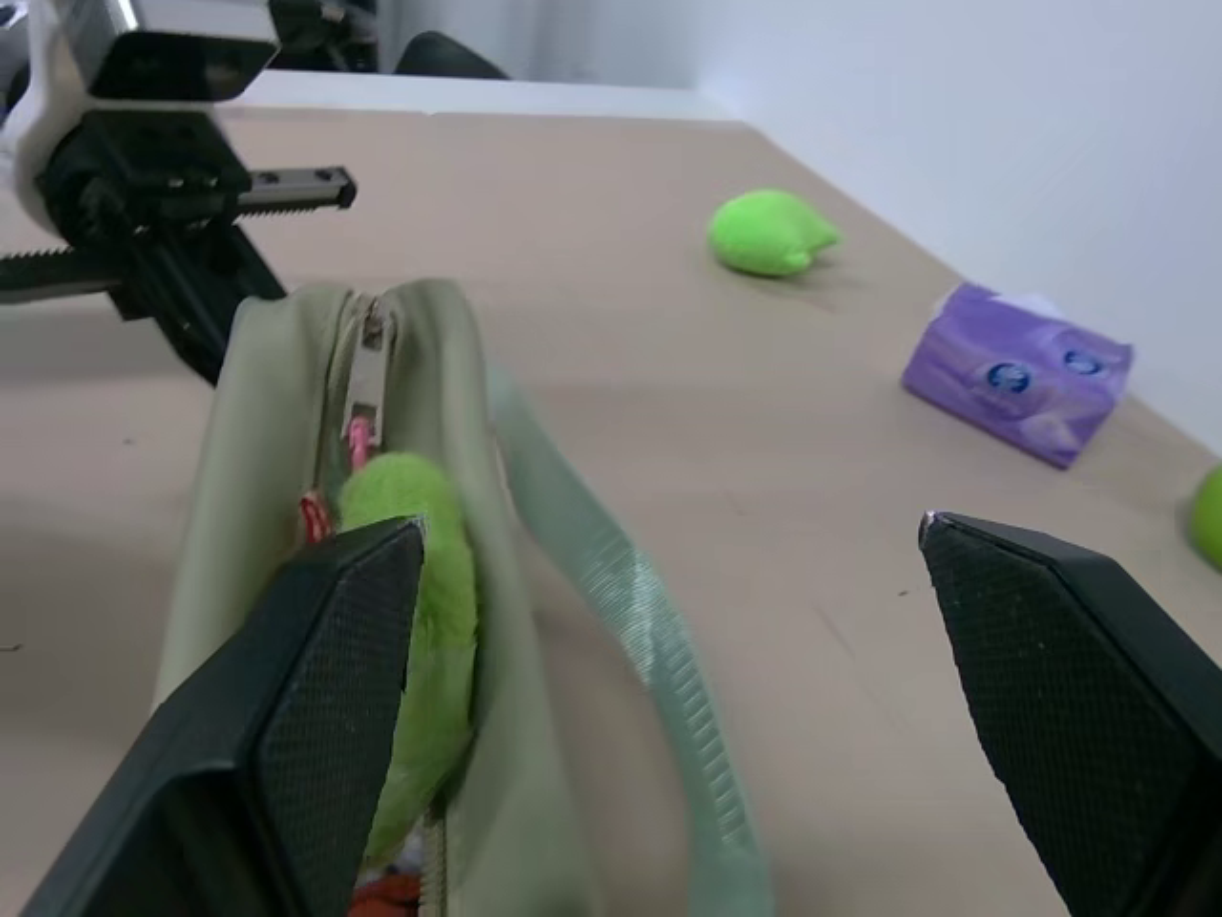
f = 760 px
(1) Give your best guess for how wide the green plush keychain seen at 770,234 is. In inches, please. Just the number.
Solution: 3.1
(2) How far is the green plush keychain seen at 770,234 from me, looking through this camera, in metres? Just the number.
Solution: 0.564
